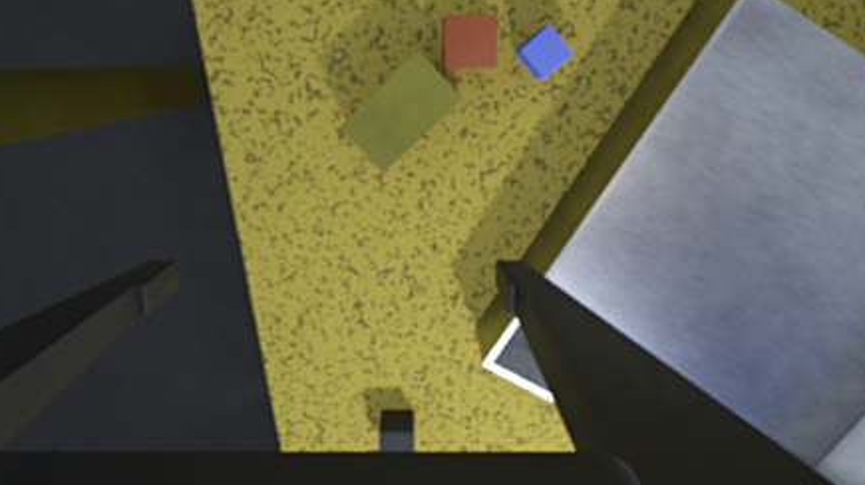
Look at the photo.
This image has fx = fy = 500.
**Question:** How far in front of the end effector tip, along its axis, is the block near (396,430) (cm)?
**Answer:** About 17.8 cm.

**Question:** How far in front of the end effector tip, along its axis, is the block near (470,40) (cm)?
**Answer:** About 16.0 cm.

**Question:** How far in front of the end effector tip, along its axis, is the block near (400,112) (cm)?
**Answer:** About 16.3 cm.

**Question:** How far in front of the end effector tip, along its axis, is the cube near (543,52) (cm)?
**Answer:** About 16.7 cm.

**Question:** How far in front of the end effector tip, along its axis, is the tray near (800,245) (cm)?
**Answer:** About 18.6 cm.

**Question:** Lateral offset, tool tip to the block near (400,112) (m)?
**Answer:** Right: 0.018 m.

